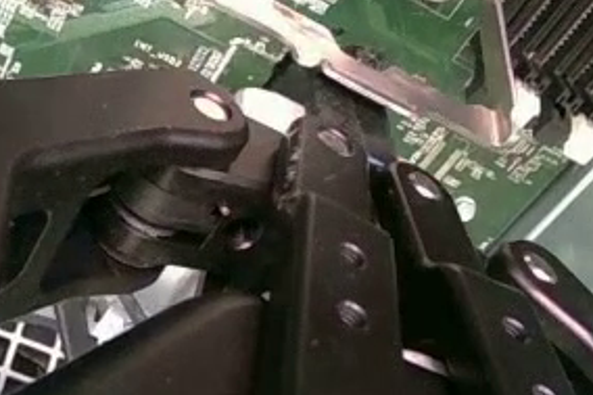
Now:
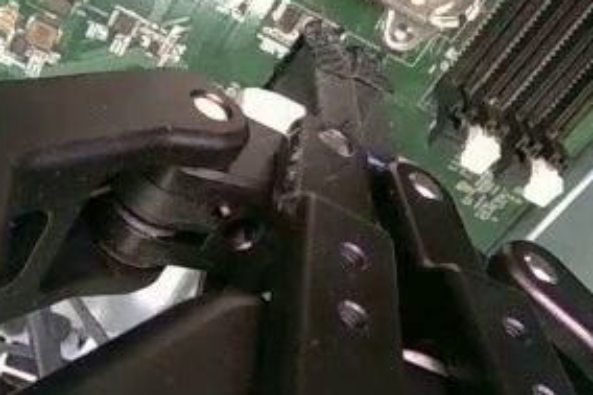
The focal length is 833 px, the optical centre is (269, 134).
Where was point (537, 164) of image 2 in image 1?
[577, 120]
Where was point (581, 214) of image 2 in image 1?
out of view
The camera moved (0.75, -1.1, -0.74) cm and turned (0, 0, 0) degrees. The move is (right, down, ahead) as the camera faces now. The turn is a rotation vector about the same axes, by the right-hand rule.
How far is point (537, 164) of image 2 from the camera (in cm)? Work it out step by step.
In image 1: (577, 120)
Lens distortion: small
With the camera's turn undone = (577, 120) rotated by (0, 0, 0) degrees = (577, 120)
Parallax in y = 120 - 164 = -44 px
Pixels from centre = 120 - 134 = -14 px
Depth = (focal length * move down - pixels from centre * move ahead) / parallax = (833 * (-1.1) - (-14) * (-0.74)) / (-44) = (-916.3 - 10.36) / (-44) = -926.66 / (-44) = 21.1 cm
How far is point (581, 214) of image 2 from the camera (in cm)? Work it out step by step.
In image 1: out of view, so can't triangulate
Estimated depth: about 21.8 cm
